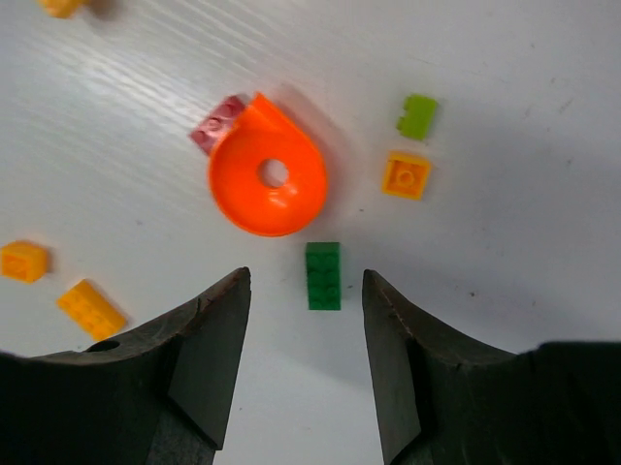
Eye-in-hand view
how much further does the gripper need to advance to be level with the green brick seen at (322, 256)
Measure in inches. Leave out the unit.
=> 0.7
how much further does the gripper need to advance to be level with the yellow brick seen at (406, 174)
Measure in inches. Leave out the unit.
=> 1.4
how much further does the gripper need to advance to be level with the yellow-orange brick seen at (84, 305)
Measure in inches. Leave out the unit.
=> 0.5
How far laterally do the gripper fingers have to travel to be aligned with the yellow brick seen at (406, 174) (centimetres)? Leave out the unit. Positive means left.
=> -4.1
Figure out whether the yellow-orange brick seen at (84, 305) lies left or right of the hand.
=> left
